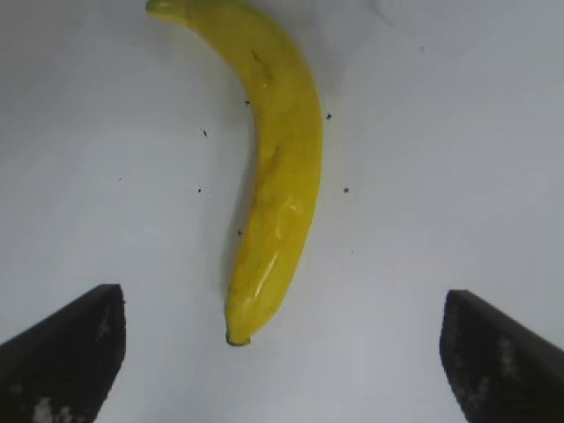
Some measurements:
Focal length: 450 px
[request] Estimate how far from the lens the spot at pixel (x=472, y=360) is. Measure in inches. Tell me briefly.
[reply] 4.2 inches from the camera.
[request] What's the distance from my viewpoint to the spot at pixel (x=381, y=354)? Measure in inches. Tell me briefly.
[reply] 11.7 inches from the camera.
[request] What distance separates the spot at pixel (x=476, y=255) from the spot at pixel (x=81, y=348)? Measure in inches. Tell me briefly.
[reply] They're about 10.2 inches apart.
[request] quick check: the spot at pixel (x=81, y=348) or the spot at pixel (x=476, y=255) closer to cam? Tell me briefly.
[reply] The spot at pixel (x=81, y=348) is the nearer one.
